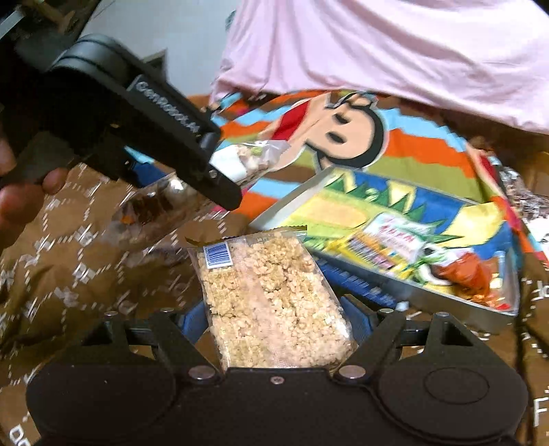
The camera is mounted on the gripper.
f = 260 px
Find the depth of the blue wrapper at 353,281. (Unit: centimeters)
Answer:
25.4
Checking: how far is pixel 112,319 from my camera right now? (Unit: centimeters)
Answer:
7.4
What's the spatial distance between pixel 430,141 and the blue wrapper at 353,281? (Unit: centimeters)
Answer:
43.6
